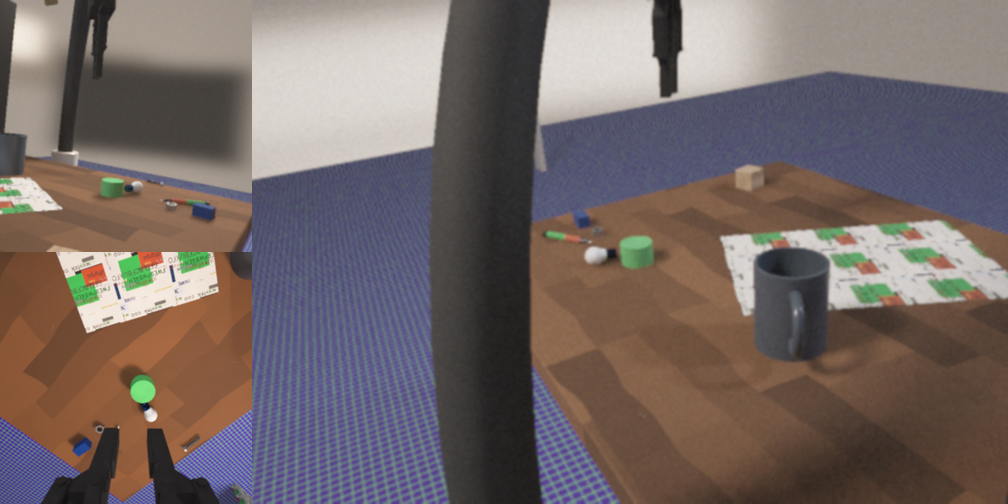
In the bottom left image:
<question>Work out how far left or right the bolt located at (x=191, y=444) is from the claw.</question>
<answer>right: 11.0 cm</answer>
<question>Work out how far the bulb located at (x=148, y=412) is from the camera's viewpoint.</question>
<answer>34.3 cm</answer>
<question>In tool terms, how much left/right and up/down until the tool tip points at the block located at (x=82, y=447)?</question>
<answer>left: 9.9 cm; down: 15.8 cm</answer>
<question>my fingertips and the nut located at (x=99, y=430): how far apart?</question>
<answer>25.3 cm</answer>
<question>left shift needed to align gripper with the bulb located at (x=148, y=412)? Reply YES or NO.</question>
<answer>NO</answer>
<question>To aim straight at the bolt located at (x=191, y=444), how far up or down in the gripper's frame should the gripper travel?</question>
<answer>down: 16.5 cm</answer>
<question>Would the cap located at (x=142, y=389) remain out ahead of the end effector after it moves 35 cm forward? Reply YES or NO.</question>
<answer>NO</answer>
